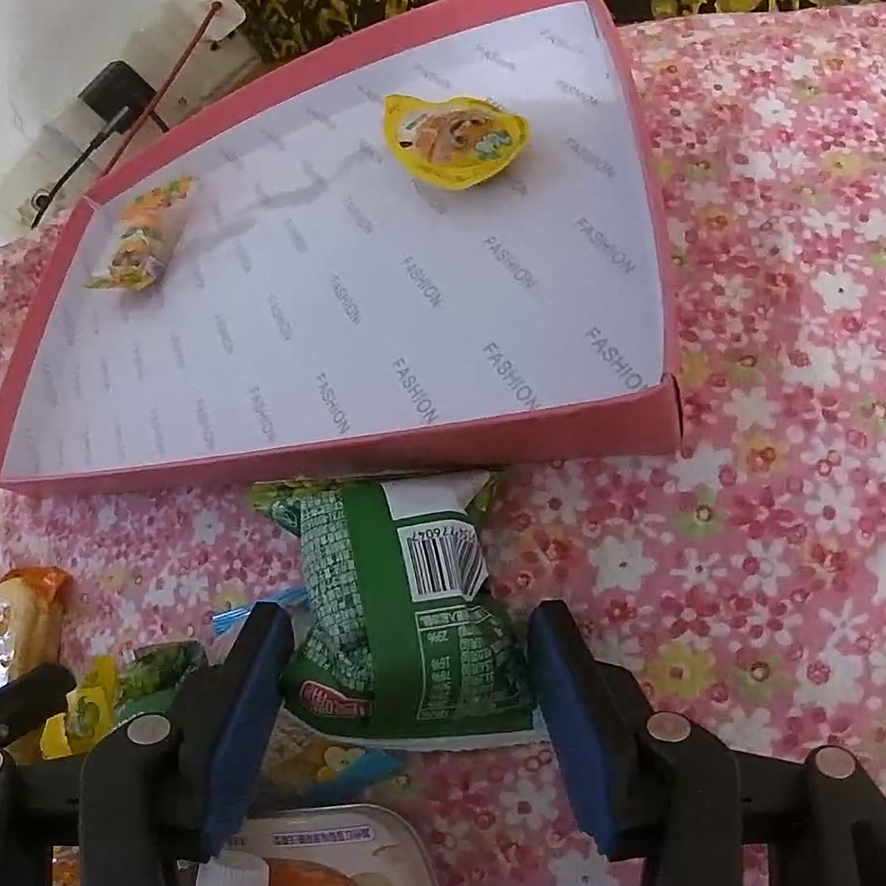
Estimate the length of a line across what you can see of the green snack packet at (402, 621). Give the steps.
Actual size: about 5.5 cm
Opposite edges: (387, 479), (417, 749)
Size in pixels = sqrt((417 - 387)^2 + (749 - 479)^2) = 272 px
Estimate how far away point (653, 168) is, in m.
0.109
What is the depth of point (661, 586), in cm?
10.9
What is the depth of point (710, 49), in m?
0.145
